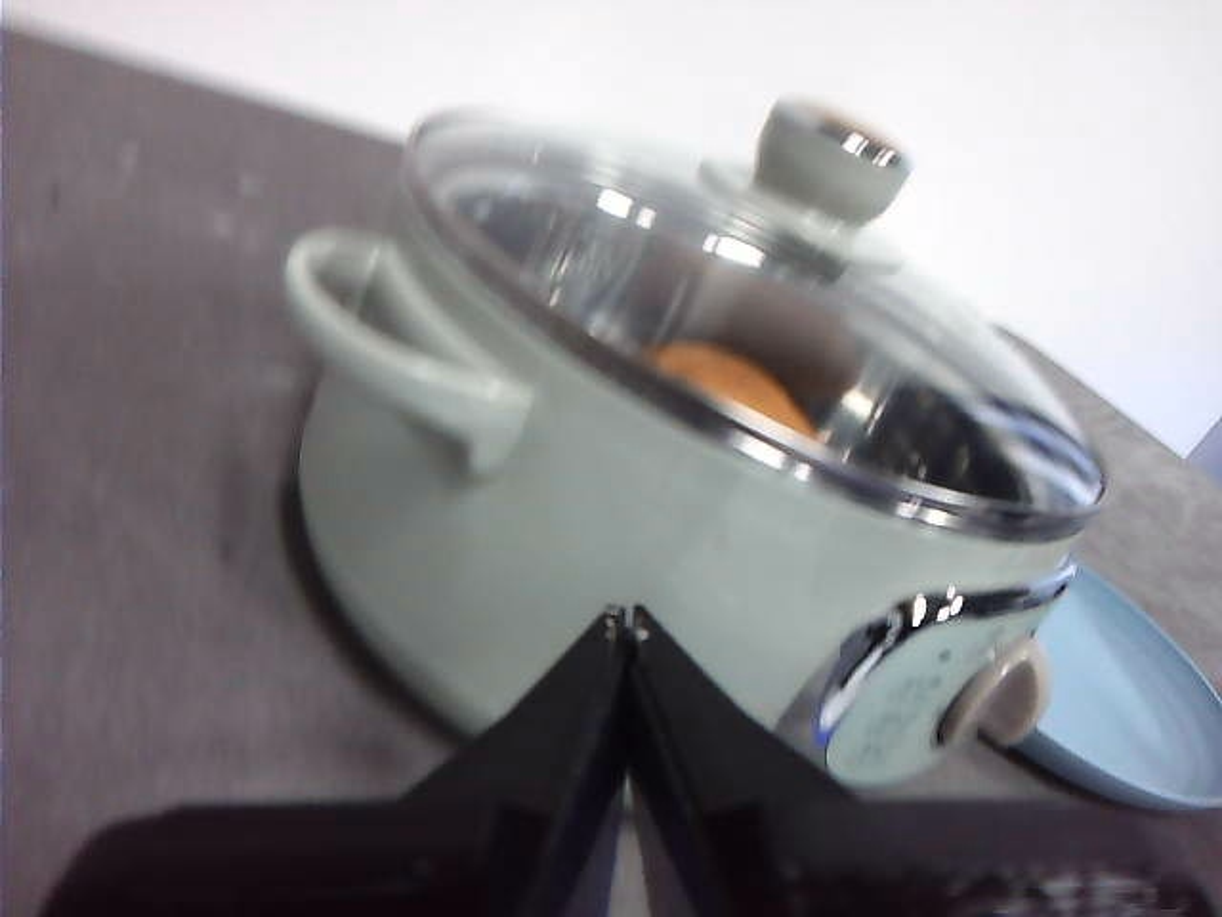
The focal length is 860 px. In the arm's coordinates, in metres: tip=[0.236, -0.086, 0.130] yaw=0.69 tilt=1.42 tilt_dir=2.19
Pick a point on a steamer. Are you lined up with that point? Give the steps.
Steamer: pixel (575, 516)
Where the gripper would land if lowered straight down: below the image
Offset right in the image ≈ 0.000 m
Offset up in the image ≈ 0.071 m
Image right, in the arm's axes = (cos(yaw), sin(yaw)) = (cos(0.69), sin(0.69)) = (0.771, 0.637)
Image up, in the arm's axes = (-sin(yaw), cos(yaw)) = (-0.637, 0.771)
Move = offset right × image right + offset up × image up = 0.000 × (0.771, 0.637) + 0.071 × (-0.637, 0.771) = (-0.045, 0.055) m
Target = tip + move = (0.236, -0.086) + (-0.045, 0.055) = (0.191, -0.031) m
Distance to move = √((-0.045)² + 0.055²) = 0.071 m
Lined up (within 0.02 m)? 0.071 ≥ 0.02, so no
